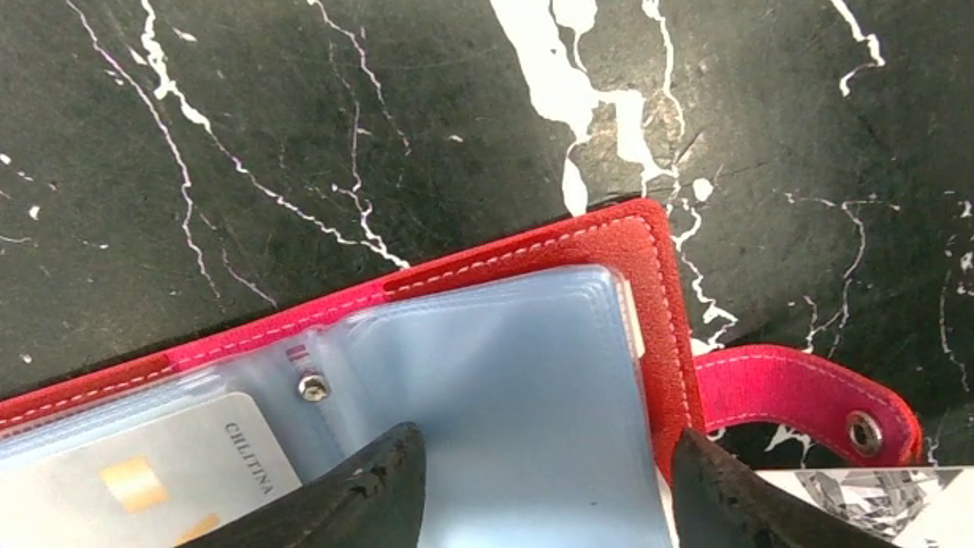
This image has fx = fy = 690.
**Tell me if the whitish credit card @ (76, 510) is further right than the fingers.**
no

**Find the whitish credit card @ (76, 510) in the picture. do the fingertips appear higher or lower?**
higher

